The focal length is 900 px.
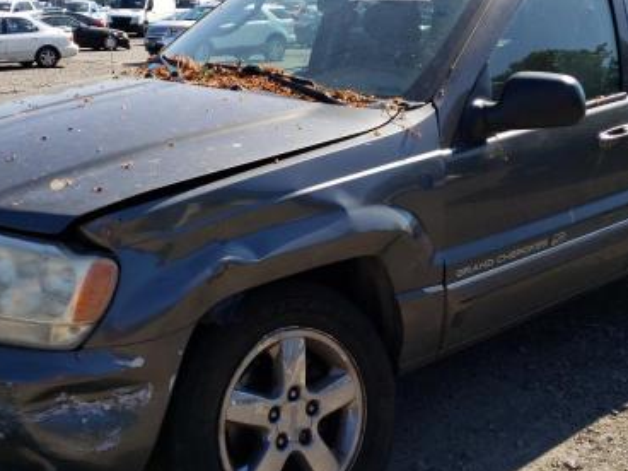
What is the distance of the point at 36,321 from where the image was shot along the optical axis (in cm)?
232

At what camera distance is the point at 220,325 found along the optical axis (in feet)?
8.30

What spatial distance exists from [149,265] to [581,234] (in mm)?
1941

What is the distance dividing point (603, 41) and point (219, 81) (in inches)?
64.1

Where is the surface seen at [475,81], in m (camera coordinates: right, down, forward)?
(0.57, -0.54, 3.15)

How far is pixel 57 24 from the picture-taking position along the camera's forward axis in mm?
31203

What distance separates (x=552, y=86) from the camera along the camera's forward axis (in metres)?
2.95

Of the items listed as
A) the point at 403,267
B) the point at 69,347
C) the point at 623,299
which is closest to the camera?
the point at 69,347

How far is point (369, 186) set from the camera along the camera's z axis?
280 cm

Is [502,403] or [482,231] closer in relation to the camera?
[482,231]

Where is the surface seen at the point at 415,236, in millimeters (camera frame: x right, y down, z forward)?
(329, 2, 2926)

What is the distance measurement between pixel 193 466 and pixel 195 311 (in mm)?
456

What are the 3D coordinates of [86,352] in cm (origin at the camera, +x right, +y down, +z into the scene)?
(-58, 30, 231)

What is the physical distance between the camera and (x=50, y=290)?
2314mm

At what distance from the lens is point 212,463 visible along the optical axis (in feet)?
8.37

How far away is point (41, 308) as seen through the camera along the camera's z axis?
7.60ft

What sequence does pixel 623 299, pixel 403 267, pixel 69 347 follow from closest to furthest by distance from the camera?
pixel 69 347, pixel 403 267, pixel 623 299

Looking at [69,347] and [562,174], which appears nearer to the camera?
[69,347]

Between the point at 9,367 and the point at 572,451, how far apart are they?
7.08 feet

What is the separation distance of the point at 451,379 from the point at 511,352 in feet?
1.45

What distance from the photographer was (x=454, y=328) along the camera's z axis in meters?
3.20

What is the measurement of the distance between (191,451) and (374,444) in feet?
2.26

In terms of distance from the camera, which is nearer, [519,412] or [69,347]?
[69,347]
